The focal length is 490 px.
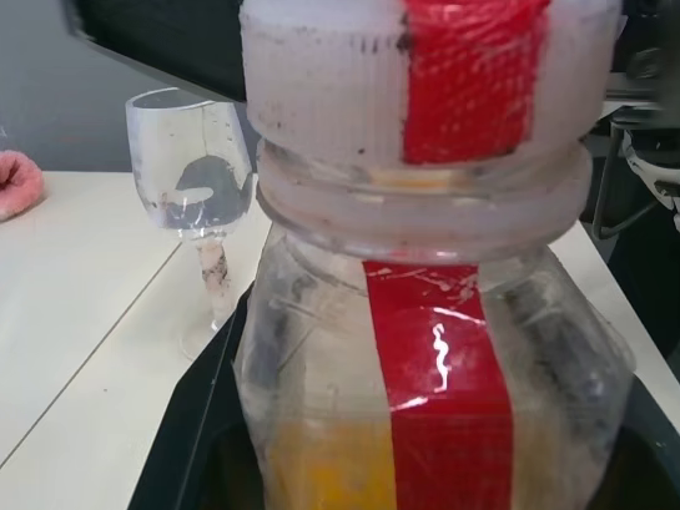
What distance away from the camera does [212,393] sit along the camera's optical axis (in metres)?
0.066

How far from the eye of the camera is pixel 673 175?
0.247m

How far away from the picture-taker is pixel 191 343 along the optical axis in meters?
0.351

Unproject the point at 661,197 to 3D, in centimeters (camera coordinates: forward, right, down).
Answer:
(26.7, 17.9, -3.2)

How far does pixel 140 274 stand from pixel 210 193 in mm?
181

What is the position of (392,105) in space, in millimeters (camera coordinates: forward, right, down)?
(59, 6, -18)

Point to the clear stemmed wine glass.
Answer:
(194, 196)

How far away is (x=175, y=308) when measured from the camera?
1.264 feet

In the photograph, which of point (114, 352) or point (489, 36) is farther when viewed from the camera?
point (114, 352)

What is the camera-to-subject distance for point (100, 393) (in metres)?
0.316

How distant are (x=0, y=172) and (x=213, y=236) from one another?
1.347 feet

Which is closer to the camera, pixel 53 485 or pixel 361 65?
pixel 361 65

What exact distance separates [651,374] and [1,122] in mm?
839

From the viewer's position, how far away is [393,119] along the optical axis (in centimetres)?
6.0

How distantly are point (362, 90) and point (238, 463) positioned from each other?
4.9cm

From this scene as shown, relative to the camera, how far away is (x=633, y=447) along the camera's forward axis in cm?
6.3

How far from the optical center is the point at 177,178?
0.274 meters

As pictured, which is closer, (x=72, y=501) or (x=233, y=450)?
(x=233, y=450)
